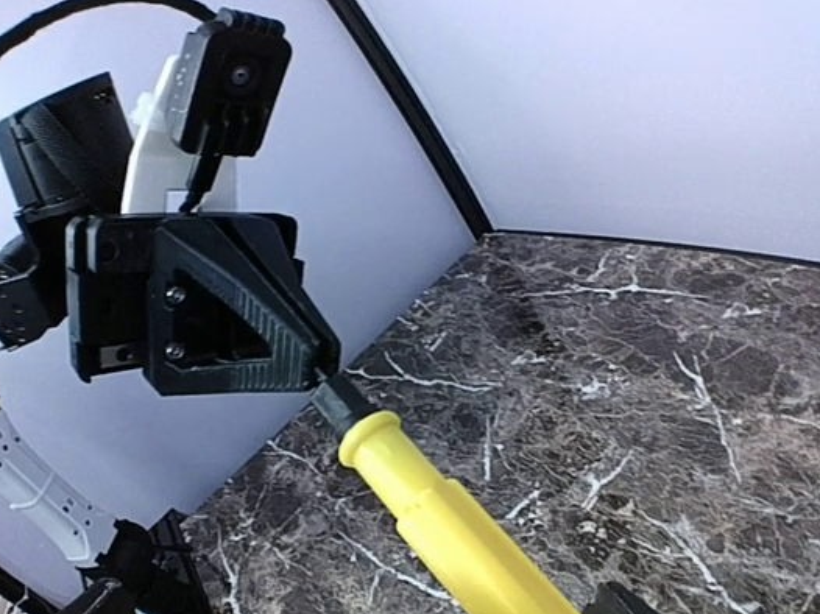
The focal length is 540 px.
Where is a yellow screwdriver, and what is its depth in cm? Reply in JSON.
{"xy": [521, 611], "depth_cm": 10.3}
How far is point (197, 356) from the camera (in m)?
0.190
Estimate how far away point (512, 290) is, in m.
0.726
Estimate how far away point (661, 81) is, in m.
0.470
